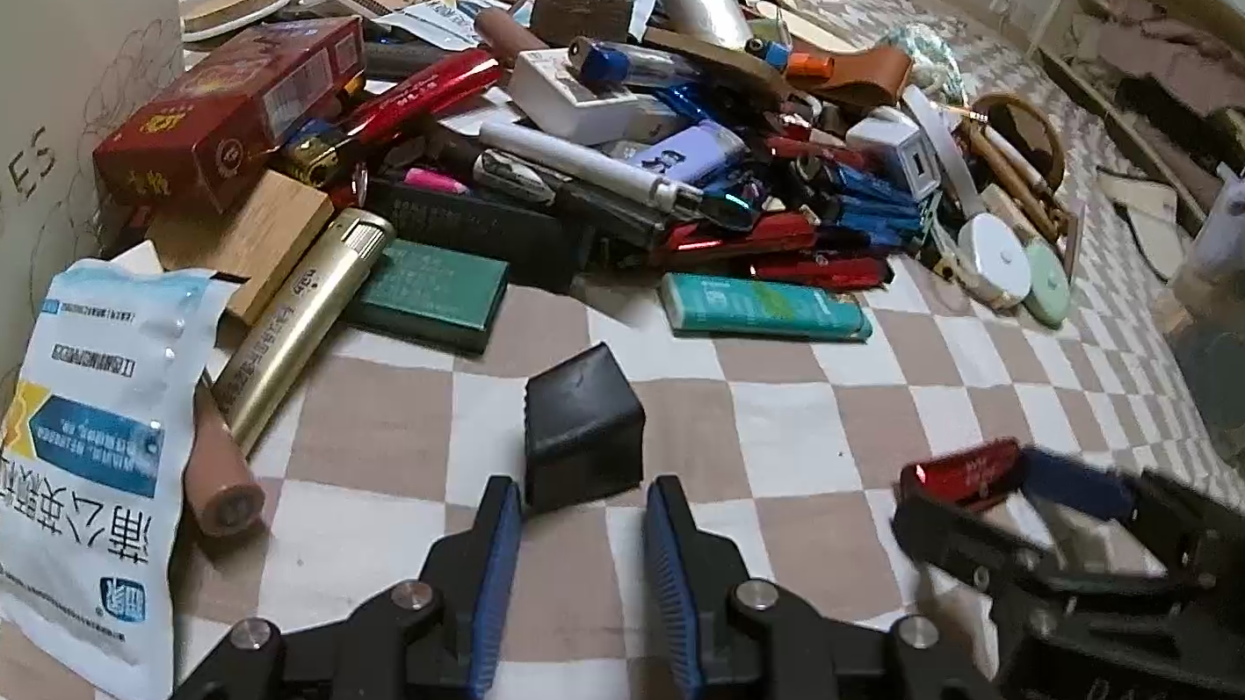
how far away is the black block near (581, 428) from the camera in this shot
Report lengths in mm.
116 millimeters

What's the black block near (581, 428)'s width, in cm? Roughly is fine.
3 centimeters

